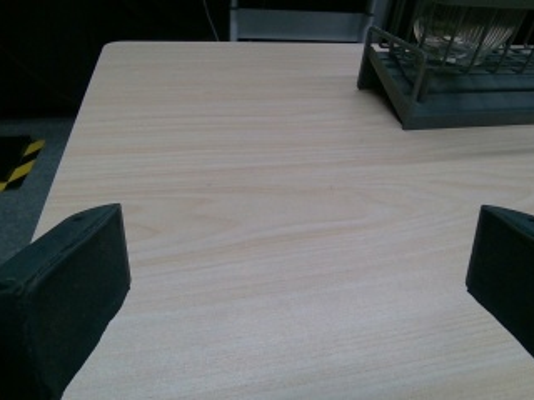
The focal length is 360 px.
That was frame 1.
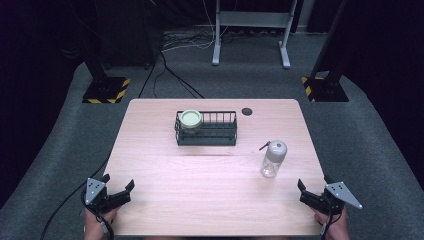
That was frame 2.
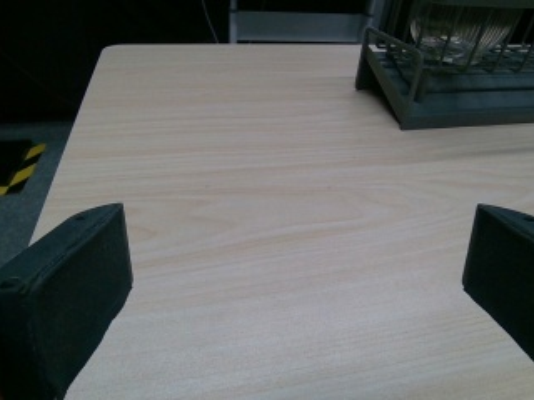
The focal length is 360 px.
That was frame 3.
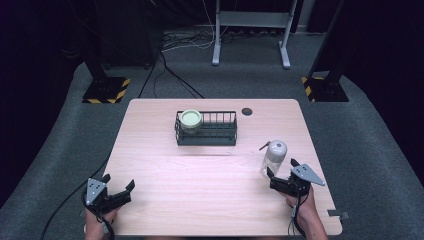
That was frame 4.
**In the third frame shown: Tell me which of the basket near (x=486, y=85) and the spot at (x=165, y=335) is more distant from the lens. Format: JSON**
{"estimate": "basket near (x=486, y=85)"}

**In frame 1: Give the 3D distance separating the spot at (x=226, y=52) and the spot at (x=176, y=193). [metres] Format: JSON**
{"estimate_m": 0.290}

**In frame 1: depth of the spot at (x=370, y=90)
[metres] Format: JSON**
{"estimate_m": 0.372}

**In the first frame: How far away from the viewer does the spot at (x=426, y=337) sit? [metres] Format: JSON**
{"estimate_m": 0.150}

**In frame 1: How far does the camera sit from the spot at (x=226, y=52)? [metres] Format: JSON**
{"estimate_m": 0.443}

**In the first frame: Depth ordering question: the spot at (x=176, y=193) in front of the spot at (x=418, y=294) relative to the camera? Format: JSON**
{"estimate": false}

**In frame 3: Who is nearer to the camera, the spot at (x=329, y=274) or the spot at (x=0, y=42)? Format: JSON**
{"estimate": "spot at (x=329, y=274)"}

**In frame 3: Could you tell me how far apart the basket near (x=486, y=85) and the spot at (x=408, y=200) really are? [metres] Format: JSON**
{"estimate_m": 0.188}

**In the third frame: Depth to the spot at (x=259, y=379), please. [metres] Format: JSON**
{"estimate_m": 0.132}

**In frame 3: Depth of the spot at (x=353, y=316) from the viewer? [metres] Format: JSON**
{"estimate_m": 0.156}

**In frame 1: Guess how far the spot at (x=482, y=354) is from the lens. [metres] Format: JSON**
{"estimate_m": 0.145}

